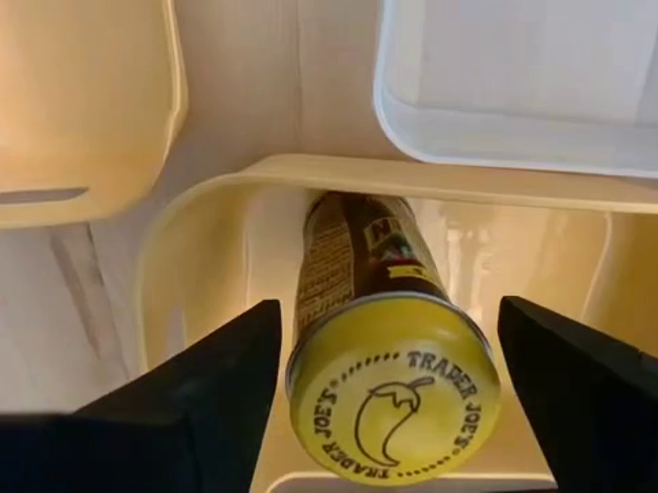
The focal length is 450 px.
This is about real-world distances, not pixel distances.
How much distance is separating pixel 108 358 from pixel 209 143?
123mm

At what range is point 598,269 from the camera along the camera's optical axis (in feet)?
0.679

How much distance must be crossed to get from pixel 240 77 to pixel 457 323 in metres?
0.129

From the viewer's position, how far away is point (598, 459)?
7.2cm

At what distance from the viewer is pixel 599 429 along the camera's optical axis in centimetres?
7.1

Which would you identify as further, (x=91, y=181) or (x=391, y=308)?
(x=91, y=181)

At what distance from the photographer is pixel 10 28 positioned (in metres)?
0.164

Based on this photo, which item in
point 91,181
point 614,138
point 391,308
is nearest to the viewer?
point 391,308

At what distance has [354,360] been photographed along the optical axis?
0.307 ft

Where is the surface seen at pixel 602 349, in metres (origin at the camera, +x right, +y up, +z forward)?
(0.047, -0.018, 0.075)

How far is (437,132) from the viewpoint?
0.591ft

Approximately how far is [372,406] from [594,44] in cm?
16.7

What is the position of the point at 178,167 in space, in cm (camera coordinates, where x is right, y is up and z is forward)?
(-6.2, 3.3, 18.9)

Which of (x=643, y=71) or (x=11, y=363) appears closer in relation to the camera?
(x=643, y=71)

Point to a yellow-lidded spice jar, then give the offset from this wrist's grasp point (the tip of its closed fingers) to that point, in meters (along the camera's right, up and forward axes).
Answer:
[384,390], offset (-0.003, -0.013, -0.013)

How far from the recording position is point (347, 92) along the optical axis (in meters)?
0.178

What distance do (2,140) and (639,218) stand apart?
264mm

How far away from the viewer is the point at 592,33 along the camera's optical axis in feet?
0.558
